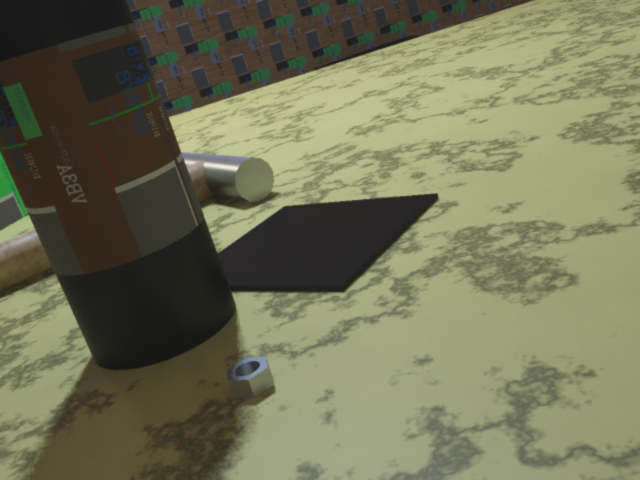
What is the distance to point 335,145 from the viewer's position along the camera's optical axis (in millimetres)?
516

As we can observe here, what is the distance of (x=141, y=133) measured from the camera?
0.803ft

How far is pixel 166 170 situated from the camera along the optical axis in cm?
25.4

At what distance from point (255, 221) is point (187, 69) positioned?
245.3 cm

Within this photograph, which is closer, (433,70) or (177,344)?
(177,344)

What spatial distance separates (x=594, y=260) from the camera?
23.9cm

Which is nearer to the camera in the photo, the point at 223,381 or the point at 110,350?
the point at 223,381

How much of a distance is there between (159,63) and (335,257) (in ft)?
8.298

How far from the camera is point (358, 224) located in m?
0.333

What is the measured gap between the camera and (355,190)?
39.5 centimetres

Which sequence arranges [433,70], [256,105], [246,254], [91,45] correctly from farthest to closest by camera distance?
[256,105]
[433,70]
[246,254]
[91,45]

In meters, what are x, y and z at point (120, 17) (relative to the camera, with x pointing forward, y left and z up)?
(0.241, 0.068, 0.075)

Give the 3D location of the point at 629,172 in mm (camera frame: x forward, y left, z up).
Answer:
(304, -132, 29)

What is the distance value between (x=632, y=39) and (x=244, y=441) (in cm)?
50.5

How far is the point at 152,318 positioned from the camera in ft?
0.840

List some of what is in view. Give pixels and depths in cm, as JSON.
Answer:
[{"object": "tile", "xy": [319, 244], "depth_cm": 32.2}]

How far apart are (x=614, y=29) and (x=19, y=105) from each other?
0.557 meters

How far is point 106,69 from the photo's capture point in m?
0.234
